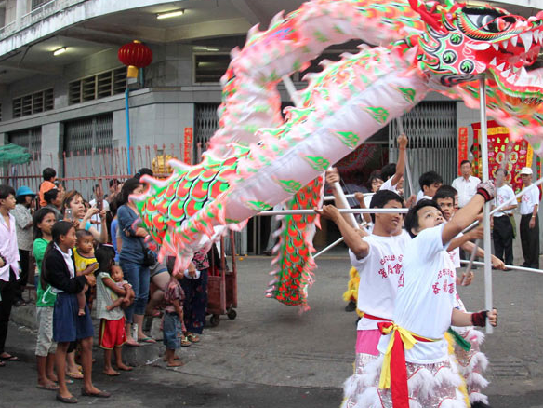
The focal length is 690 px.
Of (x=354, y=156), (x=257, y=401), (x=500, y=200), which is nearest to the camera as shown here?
(x=257, y=401)

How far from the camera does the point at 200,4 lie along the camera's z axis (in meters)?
10.7

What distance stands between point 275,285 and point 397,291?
84.0 inches

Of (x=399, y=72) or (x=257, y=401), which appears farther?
(x=257, y=401)

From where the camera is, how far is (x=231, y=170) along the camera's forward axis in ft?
11.3

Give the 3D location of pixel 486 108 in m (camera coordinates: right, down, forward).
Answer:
(1.10, -0.49, 3.48)

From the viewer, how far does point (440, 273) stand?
334cm

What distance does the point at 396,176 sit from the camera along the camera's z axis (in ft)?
18.1

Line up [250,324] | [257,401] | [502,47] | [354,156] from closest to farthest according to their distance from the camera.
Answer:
1. [502,47]
2. [257,401]
3. [250,324]
4. [354,156]

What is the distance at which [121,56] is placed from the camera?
472 inches

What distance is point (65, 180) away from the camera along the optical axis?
12.1m

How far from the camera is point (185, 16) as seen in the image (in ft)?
37.1

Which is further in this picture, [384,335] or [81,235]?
[81,235]

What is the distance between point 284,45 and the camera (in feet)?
12.7

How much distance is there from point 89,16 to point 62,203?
14.1 ft

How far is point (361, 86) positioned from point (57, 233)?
2.52 metres

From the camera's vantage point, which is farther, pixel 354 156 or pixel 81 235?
pixel 354 156

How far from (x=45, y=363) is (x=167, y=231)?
7.36 feet

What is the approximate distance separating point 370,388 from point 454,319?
1.90 feet

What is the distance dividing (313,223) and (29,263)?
378 cm

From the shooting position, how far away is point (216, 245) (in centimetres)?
668

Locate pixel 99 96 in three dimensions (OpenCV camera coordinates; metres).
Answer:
(-3.37, -2.11, 13.69)

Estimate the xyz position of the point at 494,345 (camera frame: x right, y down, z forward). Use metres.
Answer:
(1.95, 1.23, 5.96)
